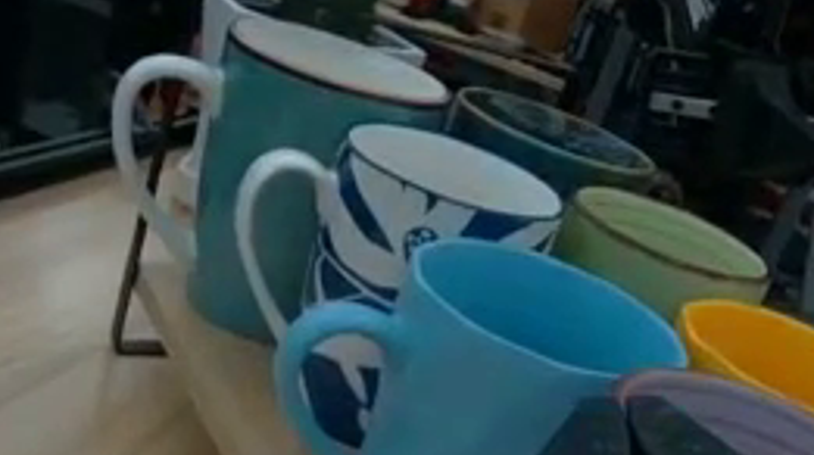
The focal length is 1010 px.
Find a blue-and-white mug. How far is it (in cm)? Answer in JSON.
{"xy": [416, 188], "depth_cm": 33.8}
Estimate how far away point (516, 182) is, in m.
0.379
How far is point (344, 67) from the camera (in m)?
0.404
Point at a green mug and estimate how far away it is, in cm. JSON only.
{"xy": [637, 253], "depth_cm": 38.2}
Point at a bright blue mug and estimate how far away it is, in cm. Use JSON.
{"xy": [478, 391], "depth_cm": 27.7}
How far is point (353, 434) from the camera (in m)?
0.308
